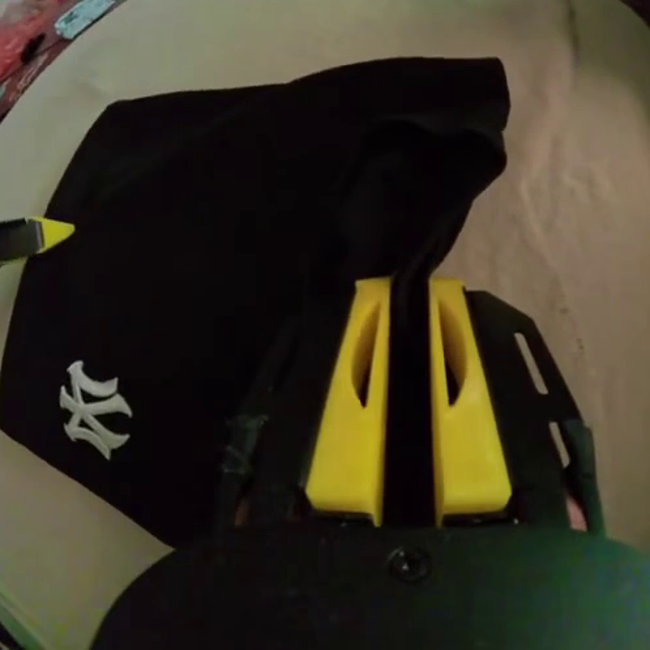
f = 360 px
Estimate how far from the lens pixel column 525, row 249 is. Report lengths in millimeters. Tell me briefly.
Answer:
I'd say 171 mm.
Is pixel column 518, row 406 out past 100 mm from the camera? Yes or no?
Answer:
No
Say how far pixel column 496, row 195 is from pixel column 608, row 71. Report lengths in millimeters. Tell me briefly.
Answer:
It's about 163 mm.
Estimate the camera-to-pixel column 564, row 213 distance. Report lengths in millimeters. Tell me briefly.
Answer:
168 mm, roughly.
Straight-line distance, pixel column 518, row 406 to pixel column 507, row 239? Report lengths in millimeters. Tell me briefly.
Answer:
Best guess: 136 mm.
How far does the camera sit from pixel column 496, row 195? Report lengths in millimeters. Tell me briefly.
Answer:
I'd estimate 183 mm.
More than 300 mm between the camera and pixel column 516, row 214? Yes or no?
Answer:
No
